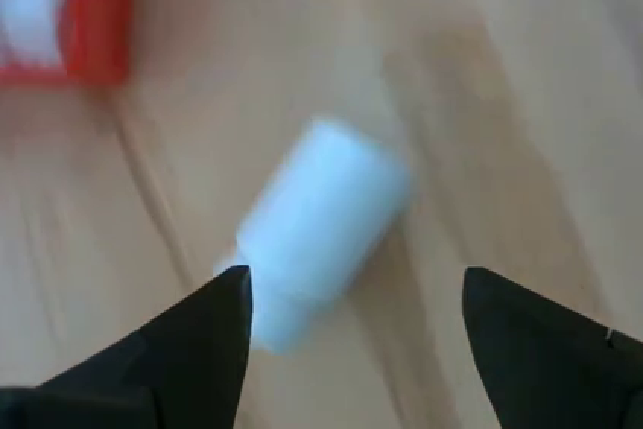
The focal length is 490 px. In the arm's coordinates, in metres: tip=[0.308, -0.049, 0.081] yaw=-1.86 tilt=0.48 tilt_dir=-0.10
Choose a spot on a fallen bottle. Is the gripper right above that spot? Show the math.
Fallen bottle: pixel (318, 230)
Where the gripper would land: (363, 277)
Offset right in the picture ≈ -0.013 m
Offset up in the picture ≈ 0.016 m
Picture right, in the arm's axes = (cos(yaw), sin(yaw)) = (cos(-1.86), sin(-1.86)) = (-0.285, -0.958)
Picture up, in the arm's axes = (-sin(yaw), cos(yaw)) = (0.958, -0.285)
Move = offset right × picture right + offset up × picture up = -0.013 × (-0.285, -0.958) + 0.016 × (0.958, -0.285) = (0.019, 0.008) m
New position = tip + move = (0.308, -0.049) + (0.019, 0.008) = (0.327, -0.041) m
Distance to move = √(0.019² + 0.008²) = 0.021 m
Lined up (within 0.02 m)? 0.021 ≥ 0.02, so no
